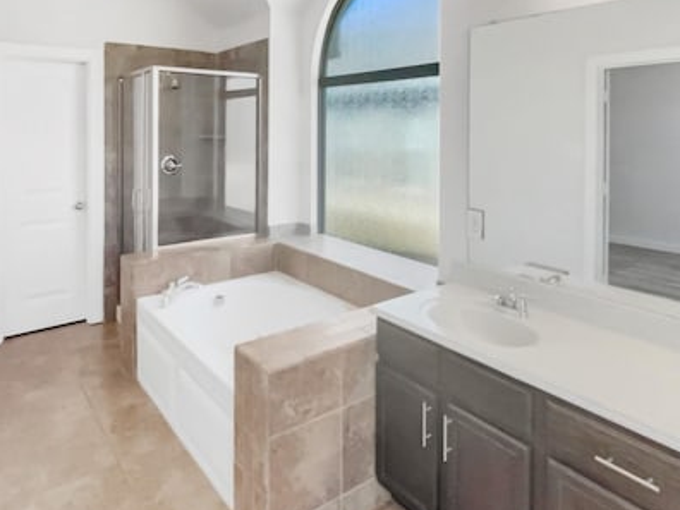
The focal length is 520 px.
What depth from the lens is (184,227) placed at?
379 cm

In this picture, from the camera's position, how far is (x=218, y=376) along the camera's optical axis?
7.43 ft

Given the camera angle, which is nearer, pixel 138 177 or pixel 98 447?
pixel 98 447

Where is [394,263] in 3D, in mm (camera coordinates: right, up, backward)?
(326, -39, -3207)

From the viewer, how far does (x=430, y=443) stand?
1880mm

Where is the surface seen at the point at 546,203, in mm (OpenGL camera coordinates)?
(828, 216, -2099)

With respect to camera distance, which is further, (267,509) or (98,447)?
(98,447)

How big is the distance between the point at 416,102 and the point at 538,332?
5.65 feet

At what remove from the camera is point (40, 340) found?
3.73 metres

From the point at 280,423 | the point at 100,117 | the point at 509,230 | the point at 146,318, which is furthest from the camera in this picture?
the point at 100,117

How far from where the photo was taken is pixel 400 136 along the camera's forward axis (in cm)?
322

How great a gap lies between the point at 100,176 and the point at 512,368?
3397mm

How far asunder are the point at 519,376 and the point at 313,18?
9.75ft

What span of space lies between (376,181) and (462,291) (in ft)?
4.34

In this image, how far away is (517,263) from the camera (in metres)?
2.22

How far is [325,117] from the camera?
3.79 meters

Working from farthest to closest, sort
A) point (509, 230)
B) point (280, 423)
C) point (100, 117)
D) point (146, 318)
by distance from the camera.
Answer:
point (100, 117), point (146, 318), point (509, 230), point (280, 423)

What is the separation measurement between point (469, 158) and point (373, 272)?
957 millimetres

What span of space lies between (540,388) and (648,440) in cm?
28

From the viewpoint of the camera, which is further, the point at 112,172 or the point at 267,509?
the point at 112,172

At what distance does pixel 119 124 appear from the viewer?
387cm

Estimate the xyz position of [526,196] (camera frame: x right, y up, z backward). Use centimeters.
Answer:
(77, 25, -215)

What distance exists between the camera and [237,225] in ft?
13.2
